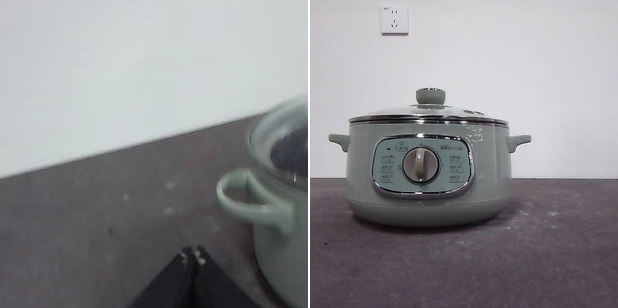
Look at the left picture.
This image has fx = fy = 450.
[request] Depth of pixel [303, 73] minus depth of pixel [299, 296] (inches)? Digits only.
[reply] 20.9
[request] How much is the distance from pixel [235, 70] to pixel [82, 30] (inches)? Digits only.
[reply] 11.0
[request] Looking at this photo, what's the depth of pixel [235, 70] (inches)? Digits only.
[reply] 32.7
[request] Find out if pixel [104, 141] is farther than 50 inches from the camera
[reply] No
